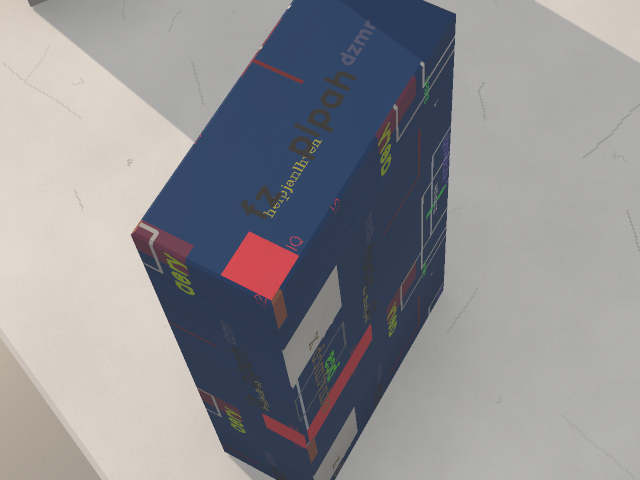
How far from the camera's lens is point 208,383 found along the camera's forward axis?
37.8cm

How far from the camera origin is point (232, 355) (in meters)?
0.340

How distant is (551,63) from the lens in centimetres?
50.9

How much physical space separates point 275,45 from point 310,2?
1.5 cm

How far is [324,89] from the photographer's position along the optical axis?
1.026 feet

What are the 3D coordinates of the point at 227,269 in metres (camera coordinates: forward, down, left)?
(0.293, 0.007, 0.021)

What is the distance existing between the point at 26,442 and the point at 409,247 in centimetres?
111.7

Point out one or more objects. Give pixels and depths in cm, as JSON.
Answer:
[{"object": "box", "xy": [310, 229], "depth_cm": 29.6}]

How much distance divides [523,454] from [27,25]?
0.865ft

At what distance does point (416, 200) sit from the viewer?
0.369 meters

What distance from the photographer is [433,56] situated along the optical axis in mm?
319

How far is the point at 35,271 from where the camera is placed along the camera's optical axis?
483 millimetres

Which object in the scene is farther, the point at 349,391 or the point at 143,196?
the point at 143,196

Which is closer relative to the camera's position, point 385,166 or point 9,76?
point 385,166

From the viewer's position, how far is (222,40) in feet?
1.718

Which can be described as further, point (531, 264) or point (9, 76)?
point (9, 76)

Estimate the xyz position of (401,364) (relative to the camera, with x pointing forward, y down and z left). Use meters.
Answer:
(0.457, 0.044, -0.028)
